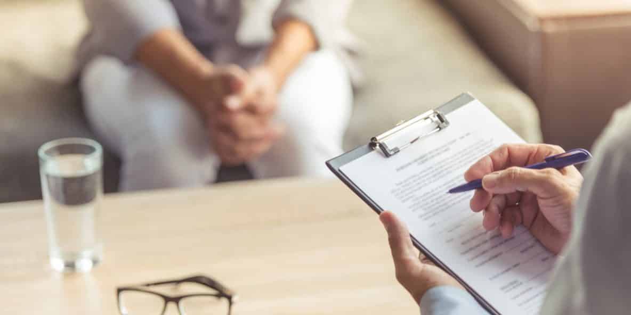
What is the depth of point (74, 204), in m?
1.96
